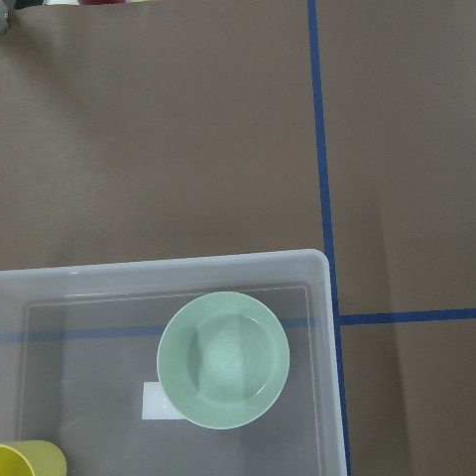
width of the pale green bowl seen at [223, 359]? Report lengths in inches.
4.8
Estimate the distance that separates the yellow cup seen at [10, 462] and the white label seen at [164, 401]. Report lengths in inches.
5.5
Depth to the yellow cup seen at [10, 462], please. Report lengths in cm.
40.8
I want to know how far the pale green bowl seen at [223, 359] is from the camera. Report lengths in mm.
454
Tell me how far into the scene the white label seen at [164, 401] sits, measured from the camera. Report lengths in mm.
448
